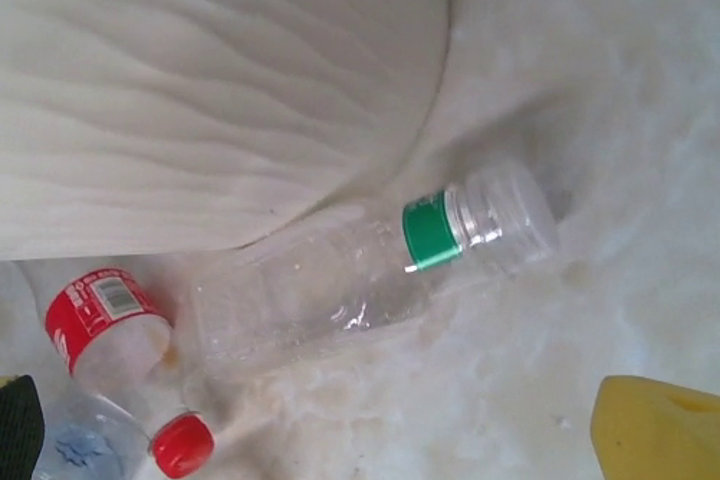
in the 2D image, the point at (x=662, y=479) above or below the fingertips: Below.
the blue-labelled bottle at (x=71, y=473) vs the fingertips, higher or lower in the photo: Lower.
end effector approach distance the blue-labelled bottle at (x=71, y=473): 15.5 cm.
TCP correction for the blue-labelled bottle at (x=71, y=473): Left by 14.2 cm; down by 21.8 cm.
